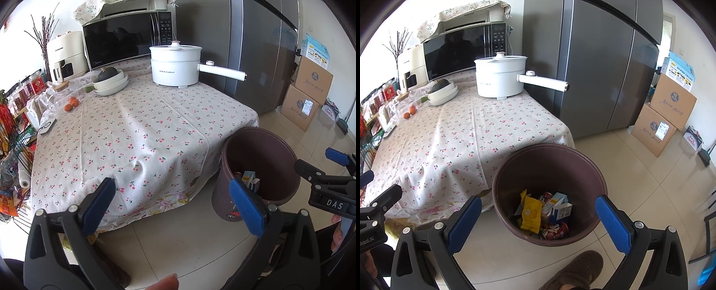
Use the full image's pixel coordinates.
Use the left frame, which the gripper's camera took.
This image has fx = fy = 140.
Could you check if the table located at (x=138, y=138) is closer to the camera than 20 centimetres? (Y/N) N
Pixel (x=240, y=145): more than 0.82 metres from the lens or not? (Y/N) N
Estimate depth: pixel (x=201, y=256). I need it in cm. 35.3
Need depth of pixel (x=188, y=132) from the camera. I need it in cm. 32.8
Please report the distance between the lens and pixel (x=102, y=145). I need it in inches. 12.8
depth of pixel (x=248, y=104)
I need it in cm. 70.4
